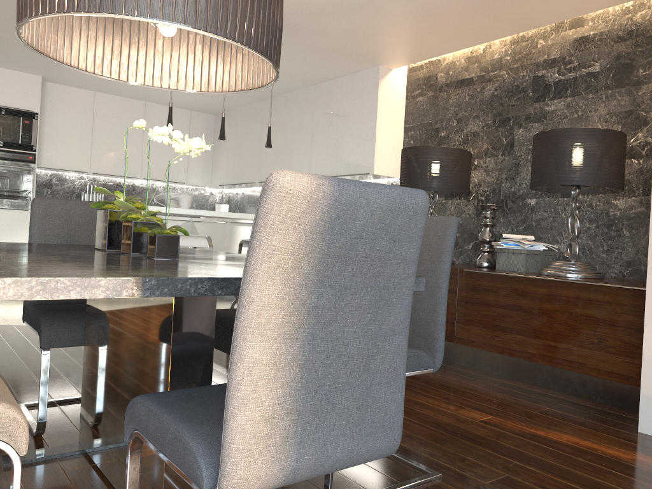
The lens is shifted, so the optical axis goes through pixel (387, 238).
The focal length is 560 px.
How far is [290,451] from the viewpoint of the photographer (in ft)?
3.23

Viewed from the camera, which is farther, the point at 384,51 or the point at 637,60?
the point at 384,51

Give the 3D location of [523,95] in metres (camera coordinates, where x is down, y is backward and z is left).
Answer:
(-1.14, -4.48, -1.08)

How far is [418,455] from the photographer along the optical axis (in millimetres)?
2254

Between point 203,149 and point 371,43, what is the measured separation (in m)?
3.04

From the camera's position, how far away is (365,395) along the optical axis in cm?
109

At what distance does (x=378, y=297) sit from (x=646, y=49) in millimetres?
3466

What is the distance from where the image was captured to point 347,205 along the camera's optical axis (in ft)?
3.22

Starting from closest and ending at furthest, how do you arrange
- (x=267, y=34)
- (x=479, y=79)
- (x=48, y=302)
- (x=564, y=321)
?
1. (x=267, y=34)
2. (x=48, y=302)
3. (x=564, y=321)
4. (x=479, y=79)

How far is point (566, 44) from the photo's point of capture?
420 cm

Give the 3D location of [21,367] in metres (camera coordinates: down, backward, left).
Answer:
(0.74, -3.24, 2.12)

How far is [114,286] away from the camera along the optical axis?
3.47 ft

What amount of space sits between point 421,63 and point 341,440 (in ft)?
15.8

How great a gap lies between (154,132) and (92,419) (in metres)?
1.08

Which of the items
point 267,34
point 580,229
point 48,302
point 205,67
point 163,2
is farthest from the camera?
point 580,229

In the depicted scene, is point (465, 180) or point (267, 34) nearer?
point (267, 34)

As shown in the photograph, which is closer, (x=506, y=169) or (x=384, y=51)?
(x=506, y=169)

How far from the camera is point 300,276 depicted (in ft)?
3.14

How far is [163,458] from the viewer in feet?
3.66

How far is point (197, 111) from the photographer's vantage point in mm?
7845

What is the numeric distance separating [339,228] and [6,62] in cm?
662

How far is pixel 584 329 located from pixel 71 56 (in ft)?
9.26

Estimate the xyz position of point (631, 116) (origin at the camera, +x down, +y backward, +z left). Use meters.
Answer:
(-0.83, -3.80, -1.66)
